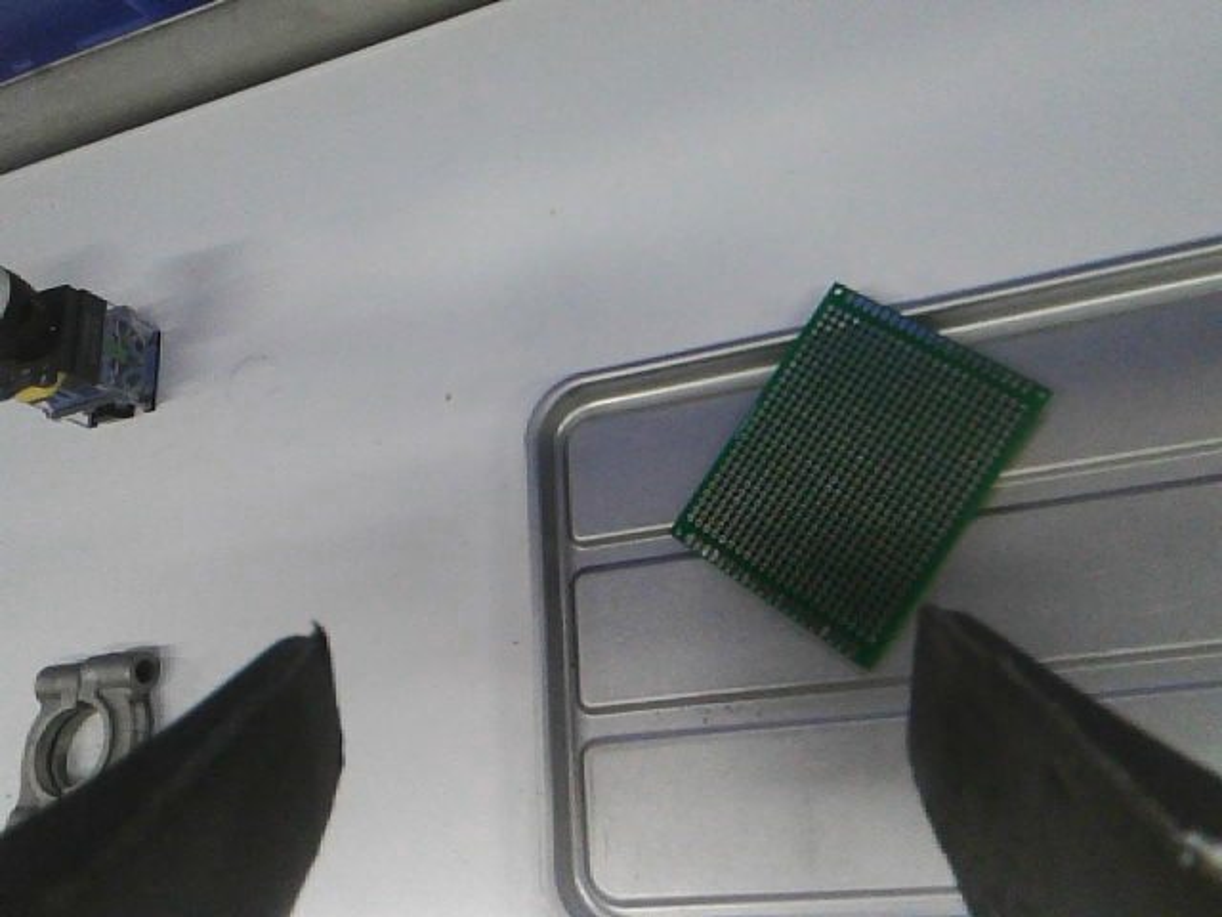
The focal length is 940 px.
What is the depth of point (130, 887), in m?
0.070
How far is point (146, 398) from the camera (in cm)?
33.2
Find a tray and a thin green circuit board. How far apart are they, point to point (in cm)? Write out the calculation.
Tray: pixel (728, 759), depth ≈ 23.1 cm
Thin green circuit board: pixel (871, 447), depth ≈ 24.2 cm
Gap in the image plane ≈ 8.5 cm
Depth gap = 24.2 - 23.1 = 1.1 cm
Total distance = sqrt(gap in the image plane^2 + depth gap^2) = sqrt(8.5^2 + 1.1^2) = 8.6 cm
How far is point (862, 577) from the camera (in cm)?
23.3
